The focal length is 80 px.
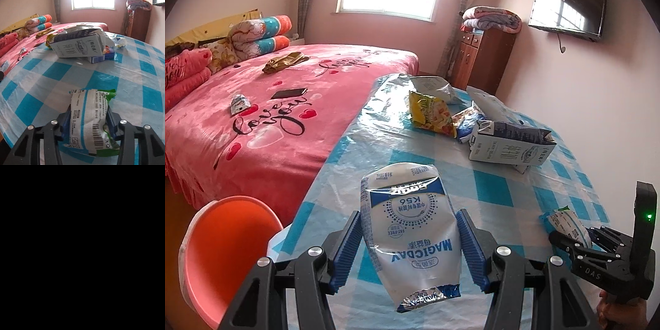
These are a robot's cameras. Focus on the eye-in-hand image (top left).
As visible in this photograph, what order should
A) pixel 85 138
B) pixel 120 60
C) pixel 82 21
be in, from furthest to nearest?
pixel 82 21, pixel 120 60, pixel 85 138

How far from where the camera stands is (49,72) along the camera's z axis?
191 mm

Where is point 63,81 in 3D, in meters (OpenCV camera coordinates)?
(-0.040, -0.001, 0.168)

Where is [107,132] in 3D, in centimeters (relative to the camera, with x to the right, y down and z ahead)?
(2.6, 5.4, 7.6)

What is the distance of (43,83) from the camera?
169mm

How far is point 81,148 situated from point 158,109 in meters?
0.15

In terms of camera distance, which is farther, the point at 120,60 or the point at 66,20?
the point at 66,20

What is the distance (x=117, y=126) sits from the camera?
6.7cm

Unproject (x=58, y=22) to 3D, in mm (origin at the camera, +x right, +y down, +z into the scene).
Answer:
(-931, -2223, 2393)

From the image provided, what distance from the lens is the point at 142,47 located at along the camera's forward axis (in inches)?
10.93

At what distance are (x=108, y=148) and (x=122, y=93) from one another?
0.10 m

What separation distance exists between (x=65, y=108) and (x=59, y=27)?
1.60 meters

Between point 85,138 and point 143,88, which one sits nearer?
point 85,138

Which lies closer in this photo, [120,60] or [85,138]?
[85,138]

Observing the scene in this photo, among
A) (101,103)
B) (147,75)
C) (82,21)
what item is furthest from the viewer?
(82,21)

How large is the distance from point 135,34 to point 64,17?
8.246 ft

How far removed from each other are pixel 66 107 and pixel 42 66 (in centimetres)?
14.5

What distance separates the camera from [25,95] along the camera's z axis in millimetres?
151

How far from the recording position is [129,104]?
0.403 feet

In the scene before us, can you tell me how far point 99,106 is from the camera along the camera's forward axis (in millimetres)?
92

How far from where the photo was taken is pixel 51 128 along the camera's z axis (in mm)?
65

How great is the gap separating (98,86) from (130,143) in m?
0.12

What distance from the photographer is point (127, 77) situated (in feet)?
0.54
